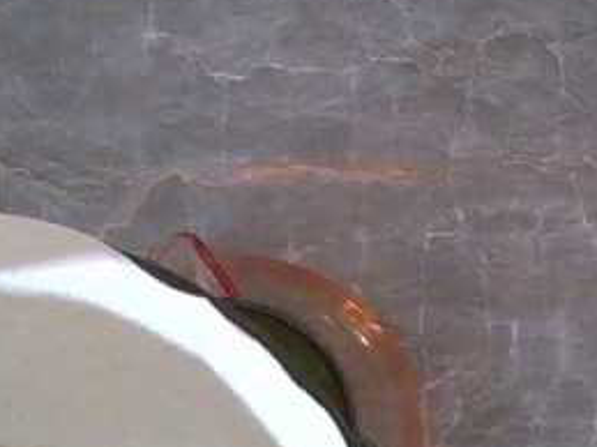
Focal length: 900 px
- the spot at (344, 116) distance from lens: 26.8 centimeters.
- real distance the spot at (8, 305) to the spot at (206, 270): 15.9 centimeters.
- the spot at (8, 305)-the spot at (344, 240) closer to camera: The spot at (8, 305).
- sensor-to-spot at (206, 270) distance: 26.9 centimeters.
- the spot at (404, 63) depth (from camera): 26.7 centimeters.
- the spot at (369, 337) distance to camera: 26.1 centimeters.
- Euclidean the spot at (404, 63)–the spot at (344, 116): 2.3 centimeters.
